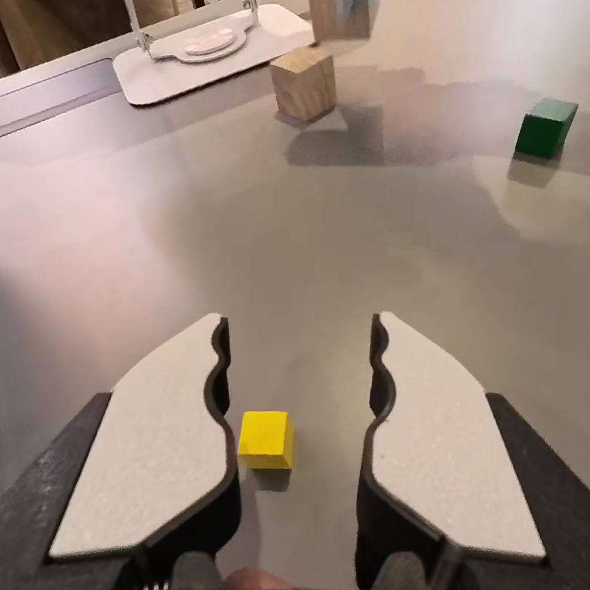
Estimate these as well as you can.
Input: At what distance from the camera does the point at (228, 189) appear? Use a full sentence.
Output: The photo places the point at (228, 189) at a depth of 33.0 cm.
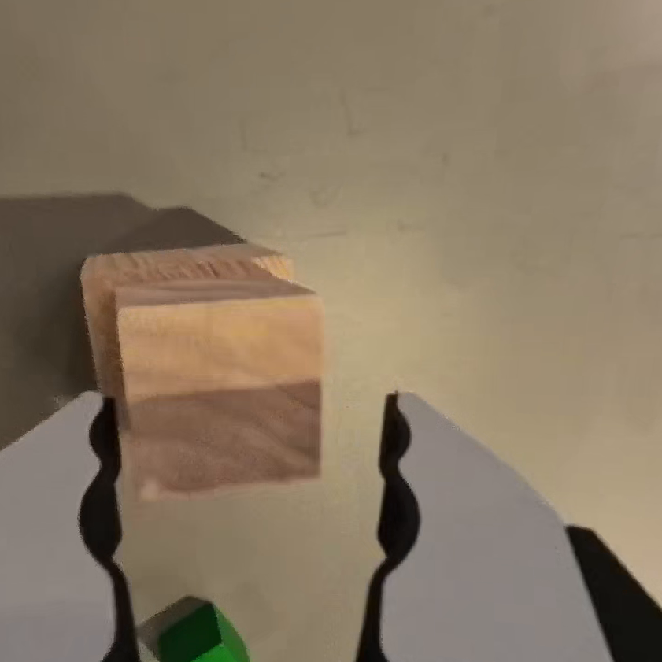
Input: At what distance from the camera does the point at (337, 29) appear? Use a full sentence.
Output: The photo places the point at (337, 29) at a depth of 20.5 cm.
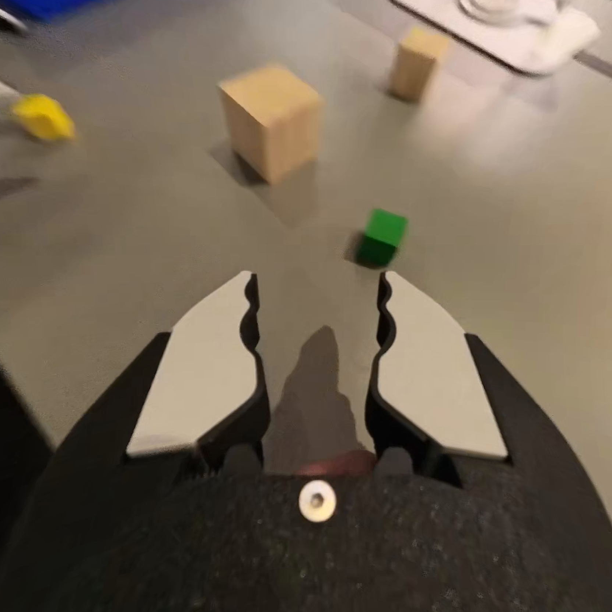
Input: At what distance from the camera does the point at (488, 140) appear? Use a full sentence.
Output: The photo places the point at (488, 140) at a depth of 25.6 cm.
